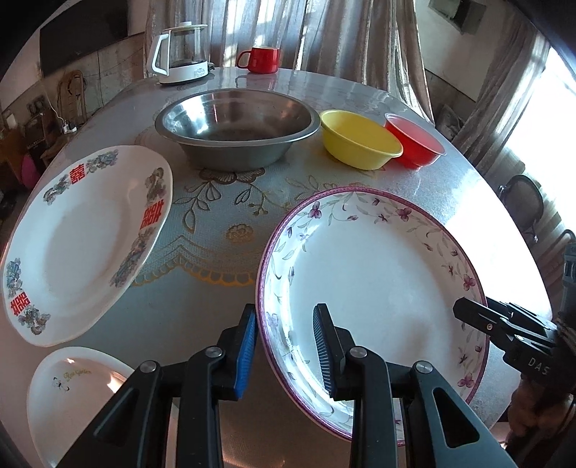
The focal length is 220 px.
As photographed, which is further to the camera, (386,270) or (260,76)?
(260,76)

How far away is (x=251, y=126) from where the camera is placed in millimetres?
240

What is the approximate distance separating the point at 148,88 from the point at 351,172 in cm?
57.0

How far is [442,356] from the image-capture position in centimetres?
13.1

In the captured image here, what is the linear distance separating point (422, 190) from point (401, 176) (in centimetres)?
3.6

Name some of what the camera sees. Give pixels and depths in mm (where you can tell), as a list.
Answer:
- rose plate (72, 396)
- red mug (263, 59)
- red bowl (414, 140): 237 mm
- glass kettle (180, 54)
- steel bowl (238, 126): 237 mm
- yellow bowl (360, 139)

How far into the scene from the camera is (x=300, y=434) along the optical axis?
10.0 centimetres

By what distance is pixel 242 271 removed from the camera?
0.507 ft

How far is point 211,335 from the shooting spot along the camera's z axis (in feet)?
0.415

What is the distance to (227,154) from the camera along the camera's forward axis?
17.2 cm

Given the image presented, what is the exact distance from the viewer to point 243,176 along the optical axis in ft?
0.689

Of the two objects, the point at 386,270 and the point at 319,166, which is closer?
the point at 386,270

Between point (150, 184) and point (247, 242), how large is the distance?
0.094m

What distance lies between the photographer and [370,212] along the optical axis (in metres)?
0.193

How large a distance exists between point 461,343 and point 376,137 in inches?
10.91

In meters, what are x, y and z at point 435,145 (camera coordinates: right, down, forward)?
(0.247, -0.175, 0.273)

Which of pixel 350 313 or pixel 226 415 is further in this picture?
pixel 350 313

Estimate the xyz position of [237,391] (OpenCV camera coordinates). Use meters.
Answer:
(-0.017, 0.048, 0.063)
